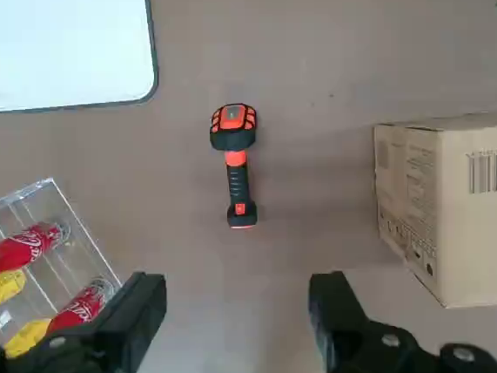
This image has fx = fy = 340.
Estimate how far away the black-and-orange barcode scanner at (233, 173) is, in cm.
54.5
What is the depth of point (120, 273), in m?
0.64
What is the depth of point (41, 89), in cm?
57.8
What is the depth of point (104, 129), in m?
0.59
